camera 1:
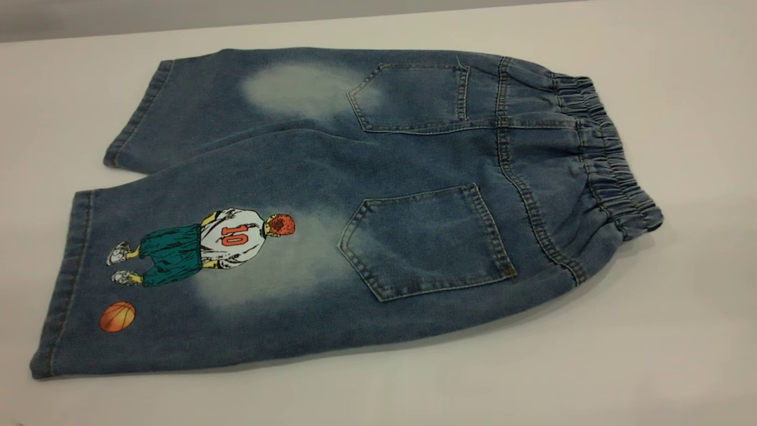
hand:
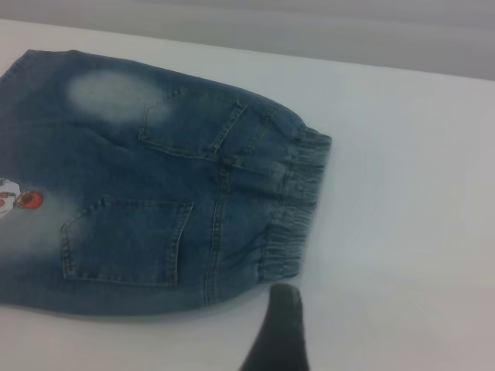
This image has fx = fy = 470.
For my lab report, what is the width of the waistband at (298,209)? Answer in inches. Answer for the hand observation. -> 1.6
